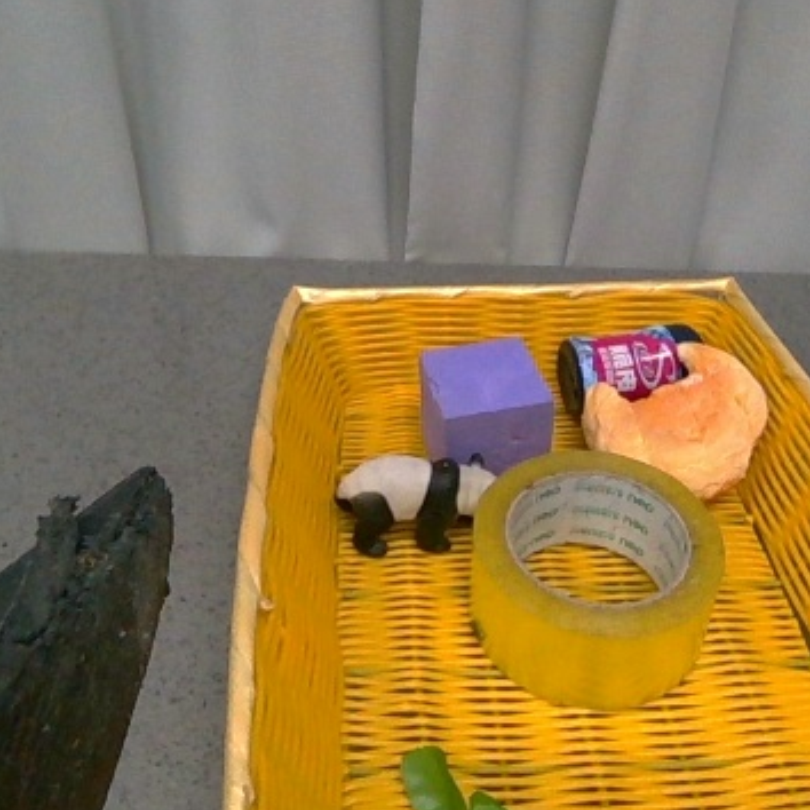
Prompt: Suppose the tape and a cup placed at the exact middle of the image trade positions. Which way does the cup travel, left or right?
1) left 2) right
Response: 2

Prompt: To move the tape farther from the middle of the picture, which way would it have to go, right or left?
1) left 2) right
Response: 2

